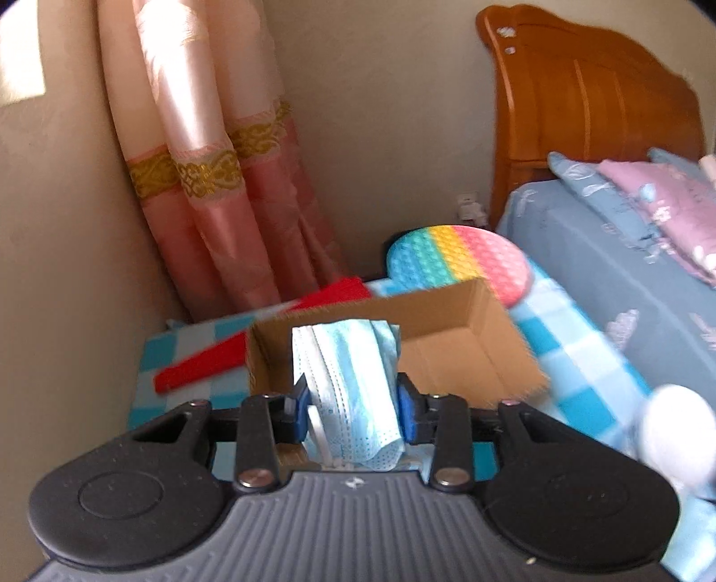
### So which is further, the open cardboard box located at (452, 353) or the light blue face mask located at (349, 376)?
the open cardboard box

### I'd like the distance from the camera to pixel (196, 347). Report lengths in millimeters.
about 377 mm

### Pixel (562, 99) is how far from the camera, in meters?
about 0.790 m

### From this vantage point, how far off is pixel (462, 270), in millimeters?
about 424 mm

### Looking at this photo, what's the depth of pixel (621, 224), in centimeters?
about 66.6 cm

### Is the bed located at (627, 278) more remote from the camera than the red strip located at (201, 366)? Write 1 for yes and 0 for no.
1

